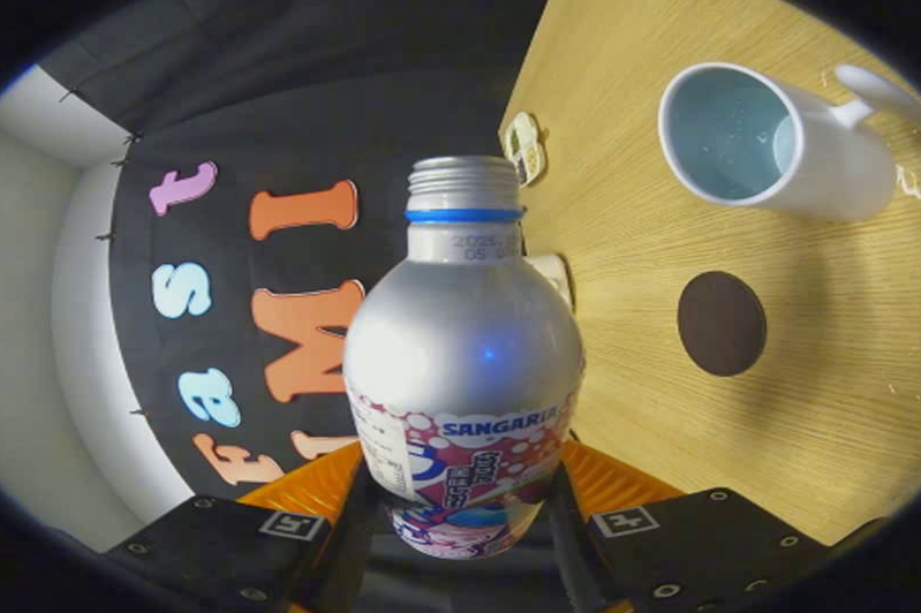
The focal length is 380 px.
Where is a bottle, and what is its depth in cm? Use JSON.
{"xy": [462, 357], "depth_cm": 7.4}
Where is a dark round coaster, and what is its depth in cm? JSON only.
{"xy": [718, 313], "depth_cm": 17.6}
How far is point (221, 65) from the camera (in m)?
0.61
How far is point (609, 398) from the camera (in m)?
0.38
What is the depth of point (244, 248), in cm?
73.2
